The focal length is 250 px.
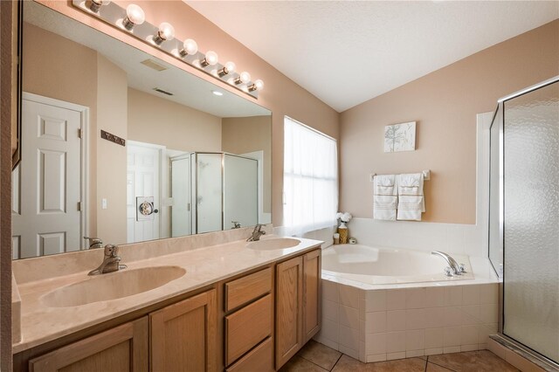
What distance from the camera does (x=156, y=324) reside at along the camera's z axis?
0.87 m

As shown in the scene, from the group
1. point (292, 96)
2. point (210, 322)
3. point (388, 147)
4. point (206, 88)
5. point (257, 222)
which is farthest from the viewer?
point (388, 147)

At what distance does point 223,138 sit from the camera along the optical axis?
5.99ft

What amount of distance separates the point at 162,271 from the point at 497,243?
2.70 meters

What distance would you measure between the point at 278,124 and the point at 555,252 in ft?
7.15

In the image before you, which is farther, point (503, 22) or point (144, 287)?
point (503, 22)

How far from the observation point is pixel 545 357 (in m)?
1.63

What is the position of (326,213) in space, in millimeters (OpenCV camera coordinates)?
(588, 346, 3156)

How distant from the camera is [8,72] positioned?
0.40 m

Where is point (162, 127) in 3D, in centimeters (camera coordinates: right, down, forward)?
(-68, -34, 146)

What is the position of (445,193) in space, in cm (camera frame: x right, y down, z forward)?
(188, 8, 283)

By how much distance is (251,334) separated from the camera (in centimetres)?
130

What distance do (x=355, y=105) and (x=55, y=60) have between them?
3202 millimetres

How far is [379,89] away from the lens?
312 centimetres

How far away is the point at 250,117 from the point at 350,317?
1733 mm

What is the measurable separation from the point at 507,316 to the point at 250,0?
2.91m

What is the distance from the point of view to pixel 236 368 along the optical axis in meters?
1.19

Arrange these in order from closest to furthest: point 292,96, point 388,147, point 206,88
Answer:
point 206,88, point 292,96, point 388,147

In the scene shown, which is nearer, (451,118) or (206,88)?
(206,88)

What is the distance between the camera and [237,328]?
47.4 inches

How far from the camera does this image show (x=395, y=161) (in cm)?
314

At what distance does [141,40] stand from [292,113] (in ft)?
4.98

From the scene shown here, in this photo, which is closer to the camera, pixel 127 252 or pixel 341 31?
pixel 127 252
